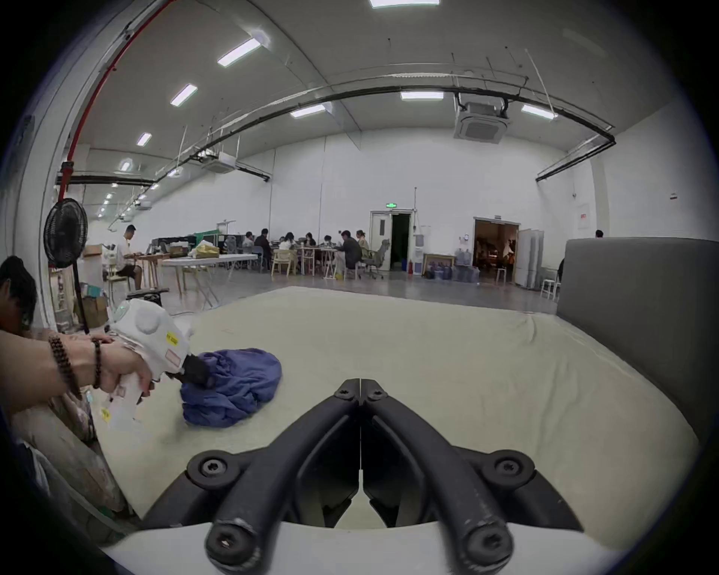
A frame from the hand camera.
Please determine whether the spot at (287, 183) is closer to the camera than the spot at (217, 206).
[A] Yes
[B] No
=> A
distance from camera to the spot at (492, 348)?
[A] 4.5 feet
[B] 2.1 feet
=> B
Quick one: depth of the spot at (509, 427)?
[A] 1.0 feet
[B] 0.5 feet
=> A
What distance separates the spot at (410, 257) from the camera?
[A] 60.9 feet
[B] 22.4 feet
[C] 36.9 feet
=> B
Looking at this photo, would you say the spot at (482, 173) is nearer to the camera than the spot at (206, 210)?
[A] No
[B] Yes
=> B
